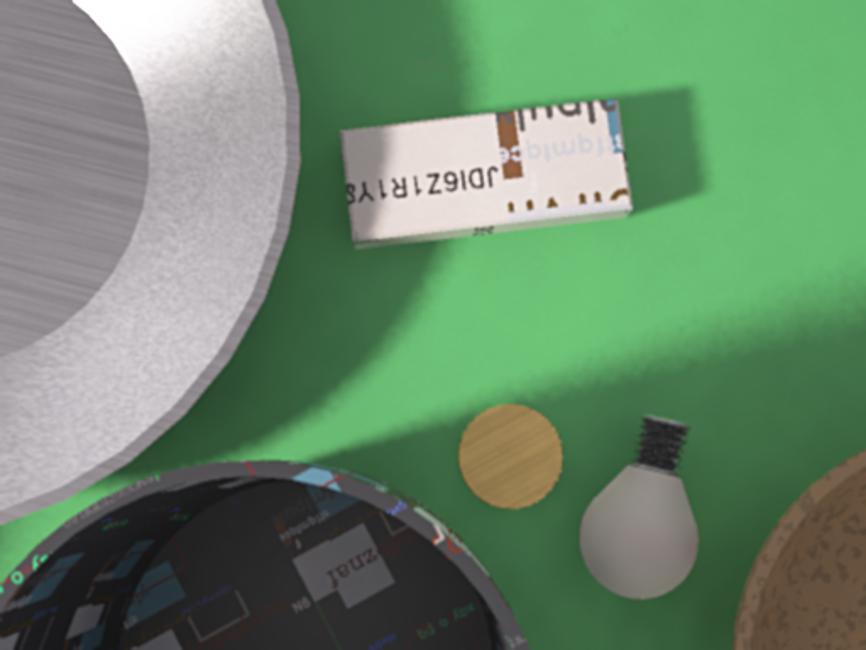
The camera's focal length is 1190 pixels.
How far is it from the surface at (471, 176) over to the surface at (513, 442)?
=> ~0.06 m
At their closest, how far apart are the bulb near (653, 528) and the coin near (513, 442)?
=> ~0.01 m
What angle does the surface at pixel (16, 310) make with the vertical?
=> ~90°
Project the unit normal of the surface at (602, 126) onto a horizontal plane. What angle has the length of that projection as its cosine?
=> ~90°
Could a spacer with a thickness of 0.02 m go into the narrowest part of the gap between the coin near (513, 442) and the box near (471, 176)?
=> yes
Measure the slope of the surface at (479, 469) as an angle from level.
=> ~0°
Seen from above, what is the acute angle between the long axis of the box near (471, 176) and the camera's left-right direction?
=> ~7°
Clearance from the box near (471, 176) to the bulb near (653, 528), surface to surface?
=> ~0.05 m
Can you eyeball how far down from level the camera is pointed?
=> ~84°
